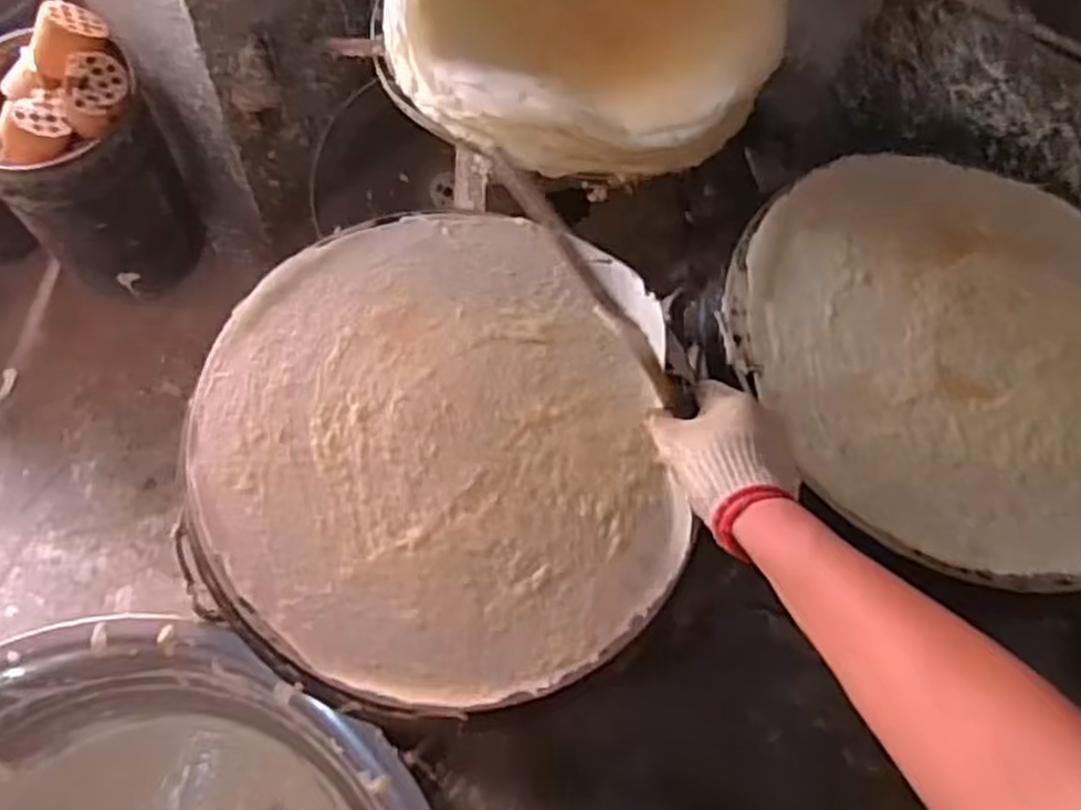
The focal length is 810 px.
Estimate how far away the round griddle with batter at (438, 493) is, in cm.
62.3
